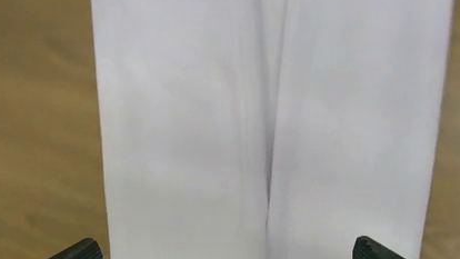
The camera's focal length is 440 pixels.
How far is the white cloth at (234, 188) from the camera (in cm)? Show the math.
Real size ≈ 21.9 cm
Edge pixels: (106, 188), (428, 188)
Apparent size = 428 - 106 = 322 px
Distance from the camera = focal length * real size / apparent size = 440 * 21.9 / 322 = 29.9 cm
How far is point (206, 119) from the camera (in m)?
0.29
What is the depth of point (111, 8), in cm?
30.3
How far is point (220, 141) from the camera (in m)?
0.29
